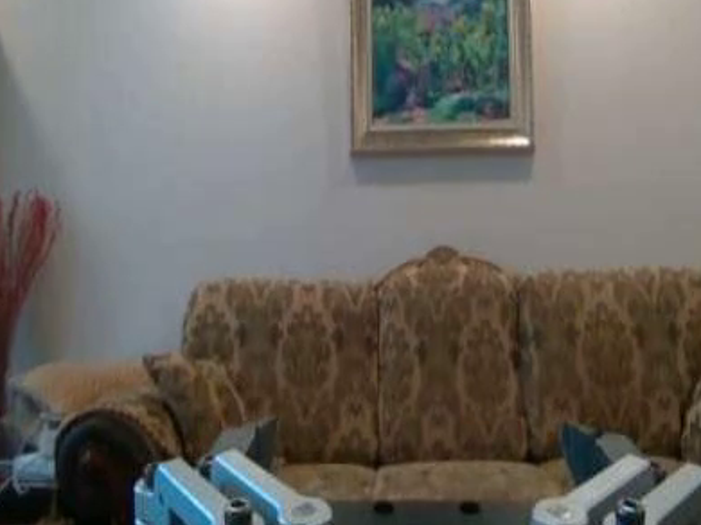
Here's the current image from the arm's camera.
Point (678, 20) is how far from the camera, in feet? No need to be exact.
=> approximately 8 feet
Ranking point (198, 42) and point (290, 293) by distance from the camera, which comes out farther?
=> point (198, 42)
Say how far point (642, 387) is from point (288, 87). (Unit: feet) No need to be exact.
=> approximately 5 feet
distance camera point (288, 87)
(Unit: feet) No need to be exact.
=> approximately 8 feet
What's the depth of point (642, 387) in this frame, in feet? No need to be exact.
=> approximately 6 feet
